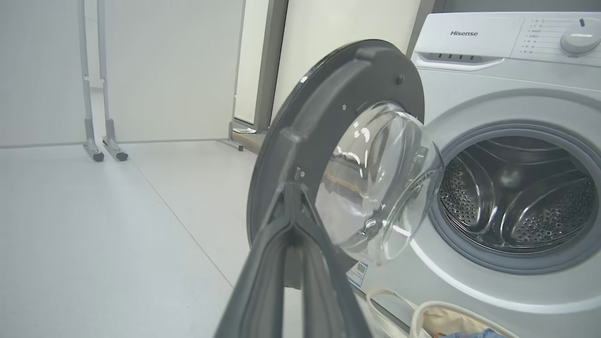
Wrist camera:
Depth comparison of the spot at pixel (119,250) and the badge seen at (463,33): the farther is the spot at pixel (119,250).
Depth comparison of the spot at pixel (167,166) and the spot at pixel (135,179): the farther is the spot at pixel (167,166).
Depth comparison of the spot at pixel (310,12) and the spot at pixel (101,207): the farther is the spot at pixel (310,12).
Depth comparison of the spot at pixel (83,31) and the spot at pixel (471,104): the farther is the spot at pixel (83,31).
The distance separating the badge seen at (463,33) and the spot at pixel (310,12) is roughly 70 inches.
